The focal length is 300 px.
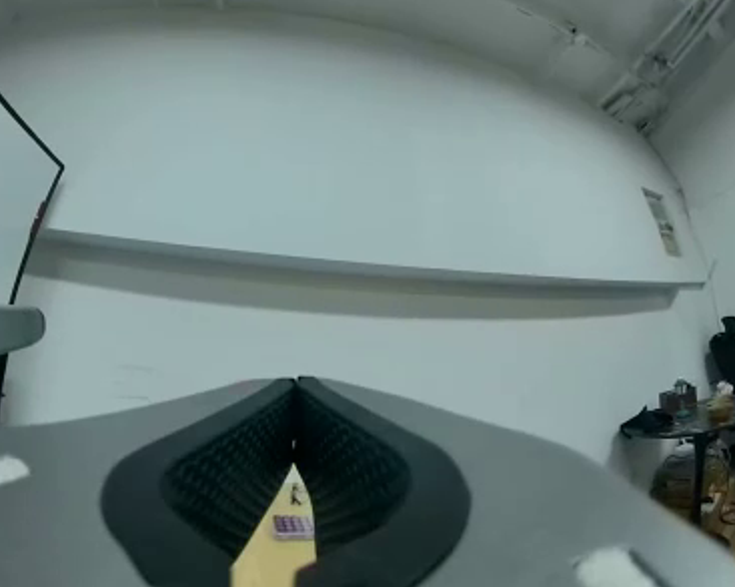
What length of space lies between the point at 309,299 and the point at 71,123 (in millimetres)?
1306

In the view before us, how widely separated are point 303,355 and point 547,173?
1.569 m

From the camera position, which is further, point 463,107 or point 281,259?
point 463,107

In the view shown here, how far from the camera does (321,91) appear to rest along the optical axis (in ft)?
3.942

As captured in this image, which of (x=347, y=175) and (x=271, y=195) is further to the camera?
(x=347, y=175)

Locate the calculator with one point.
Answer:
(293, 529)

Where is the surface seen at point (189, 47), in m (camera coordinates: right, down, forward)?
(-0.875, -1.255, 1.041)

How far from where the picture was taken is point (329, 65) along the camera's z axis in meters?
1.270

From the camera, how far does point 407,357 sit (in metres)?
1.183

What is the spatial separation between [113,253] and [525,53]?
9.205 feet

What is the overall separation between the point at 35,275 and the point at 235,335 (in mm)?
869

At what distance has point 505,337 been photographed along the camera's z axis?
1.357m

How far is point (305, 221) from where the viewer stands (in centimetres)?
100.8

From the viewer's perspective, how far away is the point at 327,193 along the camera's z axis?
1.064m

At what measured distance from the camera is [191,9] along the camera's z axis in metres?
1.114

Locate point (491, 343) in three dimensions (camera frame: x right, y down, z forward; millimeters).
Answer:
(532, 222, 1325)

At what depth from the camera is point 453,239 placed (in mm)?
1187
